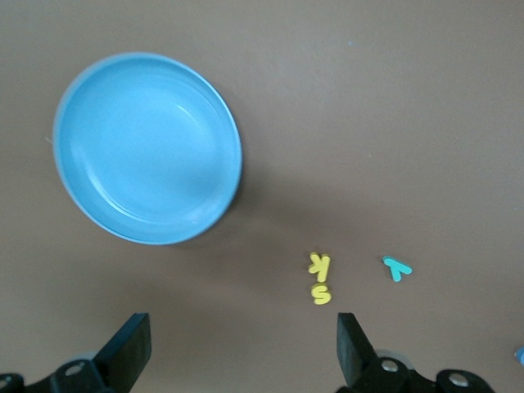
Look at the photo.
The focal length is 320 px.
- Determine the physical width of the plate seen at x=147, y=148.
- That'd be about 199 mm.
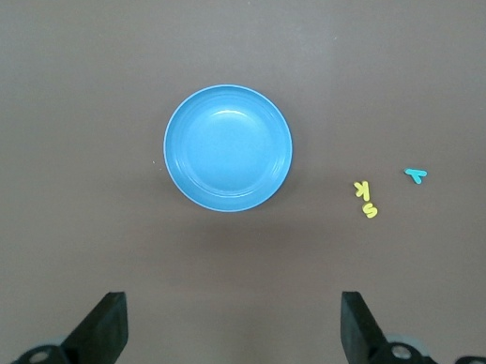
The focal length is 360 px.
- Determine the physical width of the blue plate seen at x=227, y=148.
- That'd be about 198 mm.
